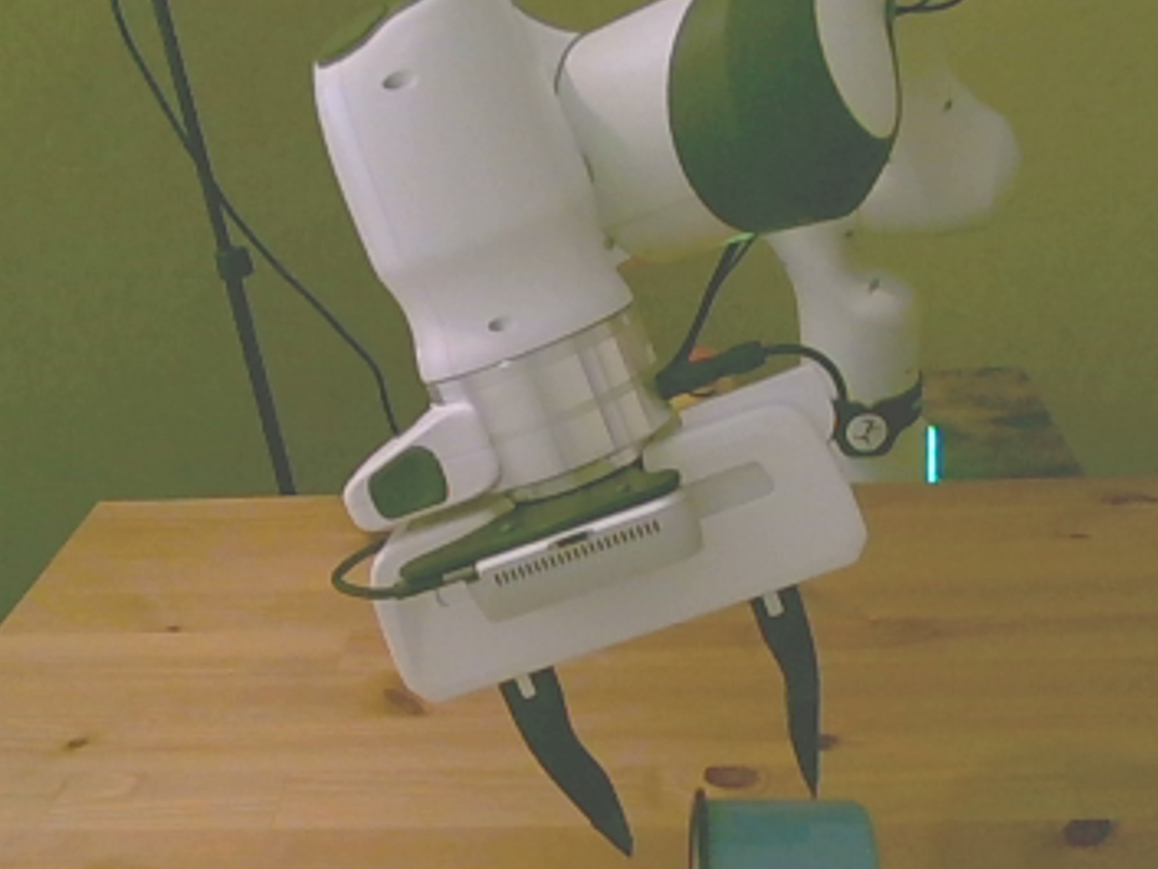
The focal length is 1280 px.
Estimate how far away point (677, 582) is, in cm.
51.3
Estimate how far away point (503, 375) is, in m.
0.46
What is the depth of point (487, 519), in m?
0.50
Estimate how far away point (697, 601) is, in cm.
51.7
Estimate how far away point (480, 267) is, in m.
0.45
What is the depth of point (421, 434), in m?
0.49
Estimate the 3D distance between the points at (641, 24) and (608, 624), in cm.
23.0
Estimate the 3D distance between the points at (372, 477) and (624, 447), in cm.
9.9
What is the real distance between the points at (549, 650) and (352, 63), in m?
0.23
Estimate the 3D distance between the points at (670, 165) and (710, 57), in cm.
4.2
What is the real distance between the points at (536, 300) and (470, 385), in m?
0.04
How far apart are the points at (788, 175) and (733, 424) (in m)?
0.09
